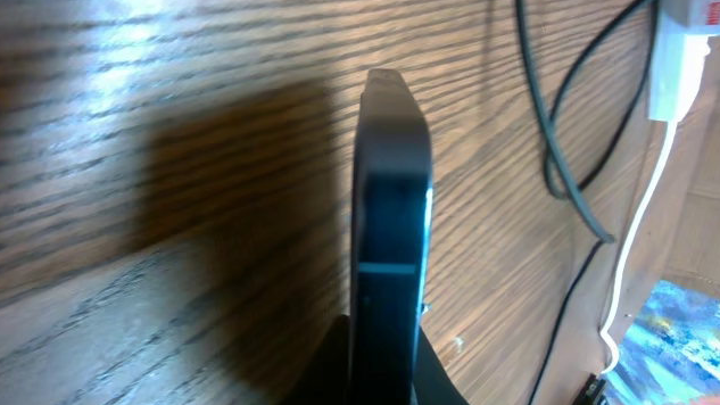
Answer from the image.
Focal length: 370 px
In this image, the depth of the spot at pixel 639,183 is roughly 420 mm.
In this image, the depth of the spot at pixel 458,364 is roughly 231 mm.
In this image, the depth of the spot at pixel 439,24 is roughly 139 mm.
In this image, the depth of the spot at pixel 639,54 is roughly 299 mm.
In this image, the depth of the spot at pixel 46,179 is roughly 76 mm.
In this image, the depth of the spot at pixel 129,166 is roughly 85 mm.
